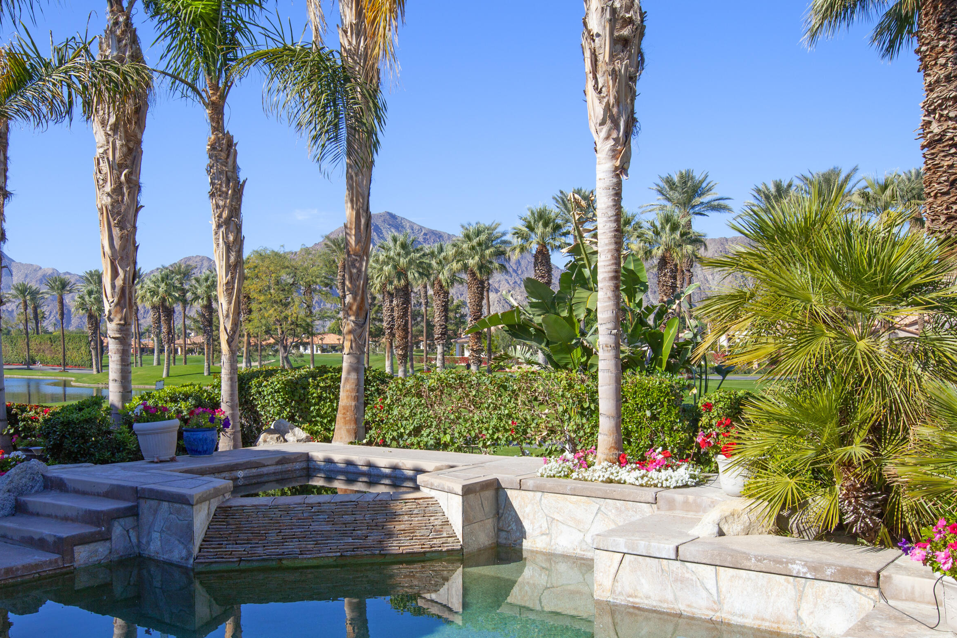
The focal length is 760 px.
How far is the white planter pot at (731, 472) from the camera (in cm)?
683.6
